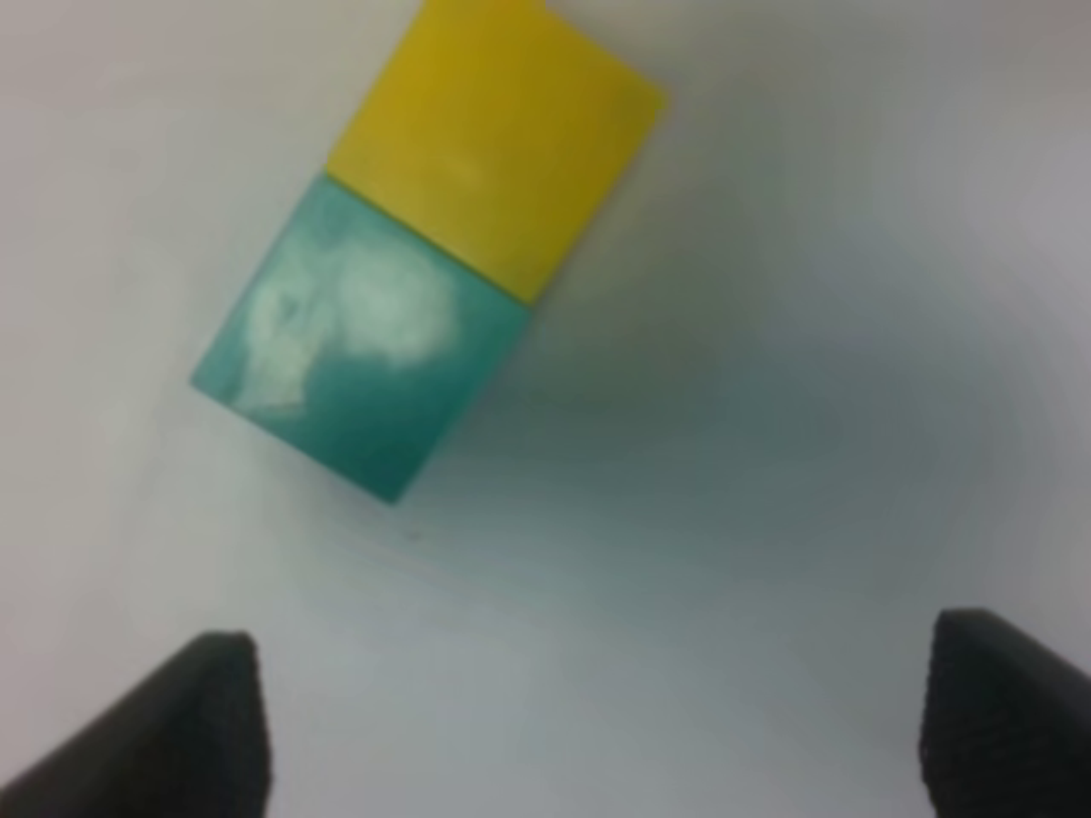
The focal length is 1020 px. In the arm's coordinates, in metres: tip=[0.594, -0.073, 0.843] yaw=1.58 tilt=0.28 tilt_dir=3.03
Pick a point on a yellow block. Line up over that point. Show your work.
Yellow block: pixel (498, 128)
Where the gripper would land: (550, 526)
Offset right in the image ≈ -0.009 m
Offset up in the image ≈ 0.073 m
Image right, in the arm's axes = (cos(yaw), sin(yaw)) = (cos(1.58), sin(1.58)) = (-0.009, 1.000)
Image up, in the arm's axes = (-sin(yaw), cos(yaw)) = (-1.000, -0.009)
Move = offset right * image right + offset up * image up = -0.009 * (-0.009, 1.000) + 0.073 * (-1.000, -0.009) = (-0.073, -0.010) m
Goal = tip + move = (0.594, -0.073) + (-0.073, -0.010) = (0.521, -0.083) m
Distance to move = sqrt((-0.073)^2 + (-0.010)^2) = 0.074 m
Lined up already (within 0.02 m)? 0.074 >= 0.02, so no
